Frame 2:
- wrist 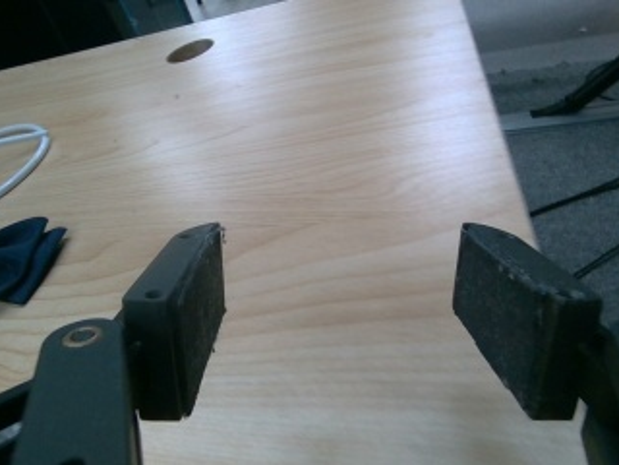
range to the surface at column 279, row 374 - 6 in
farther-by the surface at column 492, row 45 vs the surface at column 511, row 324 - 62 in
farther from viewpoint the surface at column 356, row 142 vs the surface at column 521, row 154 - the surface at column 521, row 154
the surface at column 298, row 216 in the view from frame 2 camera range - 8 in
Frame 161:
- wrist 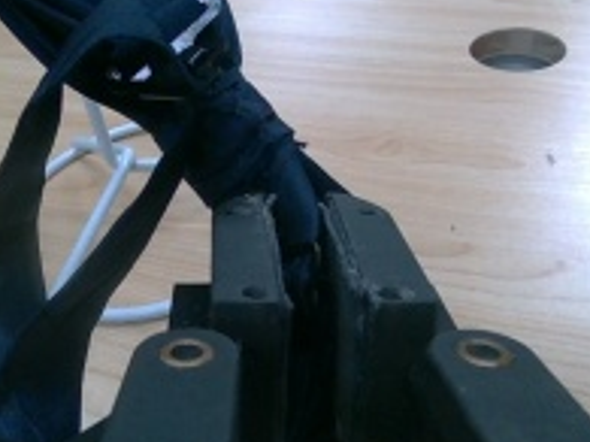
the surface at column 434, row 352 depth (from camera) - 3 in
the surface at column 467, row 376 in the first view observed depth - 5 in
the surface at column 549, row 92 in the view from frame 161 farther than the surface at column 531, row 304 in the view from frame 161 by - 4 in
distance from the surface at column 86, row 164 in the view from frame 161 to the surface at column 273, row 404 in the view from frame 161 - 11 in
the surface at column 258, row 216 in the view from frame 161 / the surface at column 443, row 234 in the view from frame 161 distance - 7 in
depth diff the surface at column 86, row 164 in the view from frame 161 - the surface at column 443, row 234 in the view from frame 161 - 2 in
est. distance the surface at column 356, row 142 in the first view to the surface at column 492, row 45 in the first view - 68 in
